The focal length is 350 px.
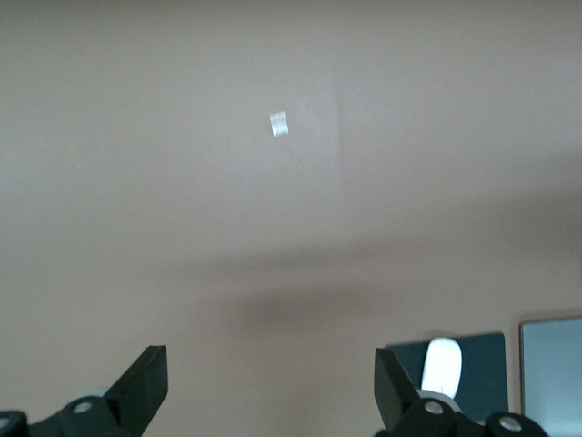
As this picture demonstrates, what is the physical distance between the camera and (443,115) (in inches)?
21.44

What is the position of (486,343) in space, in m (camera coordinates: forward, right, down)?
(0.587, 0.324, 0.203)

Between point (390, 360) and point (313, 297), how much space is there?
1.496ft

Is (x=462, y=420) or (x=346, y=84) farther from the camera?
(x=346, y=84)

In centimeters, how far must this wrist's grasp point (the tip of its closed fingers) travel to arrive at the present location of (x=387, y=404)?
5.8

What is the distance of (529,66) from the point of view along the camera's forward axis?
534 mm

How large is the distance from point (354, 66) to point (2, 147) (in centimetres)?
56.7

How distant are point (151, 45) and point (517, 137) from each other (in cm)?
58.5

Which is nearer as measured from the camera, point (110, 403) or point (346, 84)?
point (110, 403)

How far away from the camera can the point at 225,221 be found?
0.57 m

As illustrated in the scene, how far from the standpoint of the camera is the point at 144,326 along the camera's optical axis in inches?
23.21

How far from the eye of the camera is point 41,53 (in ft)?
1.76

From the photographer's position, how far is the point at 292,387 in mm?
602

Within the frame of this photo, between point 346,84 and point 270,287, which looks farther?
point 270,287

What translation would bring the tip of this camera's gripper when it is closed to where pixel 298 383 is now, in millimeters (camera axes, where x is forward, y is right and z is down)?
(437, 19, 214)

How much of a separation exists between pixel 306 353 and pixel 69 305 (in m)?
0.41

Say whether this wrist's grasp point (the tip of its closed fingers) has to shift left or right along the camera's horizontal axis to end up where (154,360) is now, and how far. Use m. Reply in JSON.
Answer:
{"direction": "left", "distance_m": 0.044}

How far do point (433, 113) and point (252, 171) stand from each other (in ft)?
0.97

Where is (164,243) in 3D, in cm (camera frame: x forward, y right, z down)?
(57.2, -21.1, 3.4)

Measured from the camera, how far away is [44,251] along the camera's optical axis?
0.57 meters

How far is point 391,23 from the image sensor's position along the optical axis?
20.75 inches

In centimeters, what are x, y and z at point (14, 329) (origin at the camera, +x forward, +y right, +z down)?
(59.0, -47.3, 18.0)

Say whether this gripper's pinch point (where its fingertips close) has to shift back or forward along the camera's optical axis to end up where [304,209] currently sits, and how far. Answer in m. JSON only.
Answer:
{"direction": "forward", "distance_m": 0.400}

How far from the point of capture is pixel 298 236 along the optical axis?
0.57 m

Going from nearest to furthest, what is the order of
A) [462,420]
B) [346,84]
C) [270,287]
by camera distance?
1. [462,420]
2. [346,84]
3. [270,287]

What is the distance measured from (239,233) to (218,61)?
267mm

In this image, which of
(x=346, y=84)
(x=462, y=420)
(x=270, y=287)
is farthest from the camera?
(x=270, y=287)
